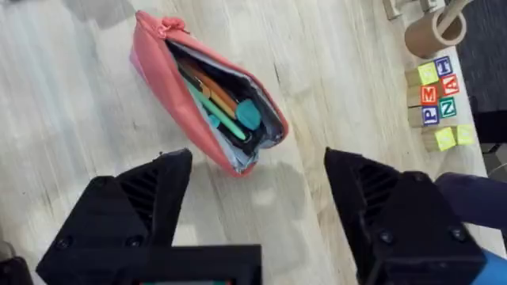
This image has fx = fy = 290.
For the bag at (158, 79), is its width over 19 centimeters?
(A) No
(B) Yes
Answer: A
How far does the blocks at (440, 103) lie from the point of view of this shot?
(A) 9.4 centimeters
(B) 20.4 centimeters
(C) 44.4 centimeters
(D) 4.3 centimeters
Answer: C
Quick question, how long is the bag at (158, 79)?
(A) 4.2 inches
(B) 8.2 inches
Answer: B
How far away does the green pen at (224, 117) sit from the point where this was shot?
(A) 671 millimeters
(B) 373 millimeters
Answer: B
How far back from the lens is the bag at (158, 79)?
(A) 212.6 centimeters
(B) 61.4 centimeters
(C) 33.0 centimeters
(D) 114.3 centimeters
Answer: C
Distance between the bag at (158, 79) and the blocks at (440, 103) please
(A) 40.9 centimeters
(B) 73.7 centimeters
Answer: A
